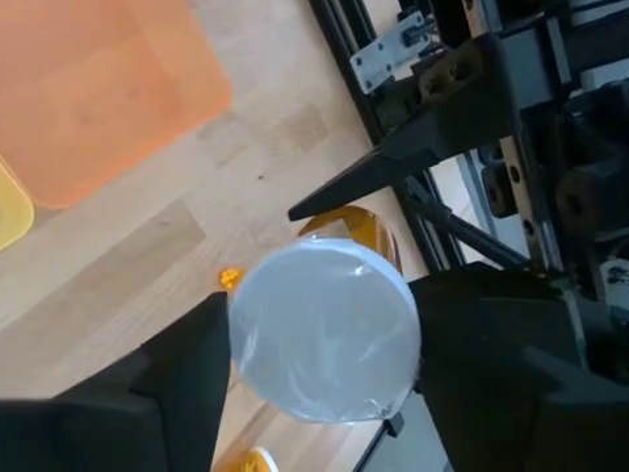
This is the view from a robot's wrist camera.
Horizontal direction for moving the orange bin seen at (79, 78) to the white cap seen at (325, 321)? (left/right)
right
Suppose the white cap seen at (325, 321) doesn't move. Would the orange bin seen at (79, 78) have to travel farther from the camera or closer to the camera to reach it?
closer
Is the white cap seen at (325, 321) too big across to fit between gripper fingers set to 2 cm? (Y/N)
Y
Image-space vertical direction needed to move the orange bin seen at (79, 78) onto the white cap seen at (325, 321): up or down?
down
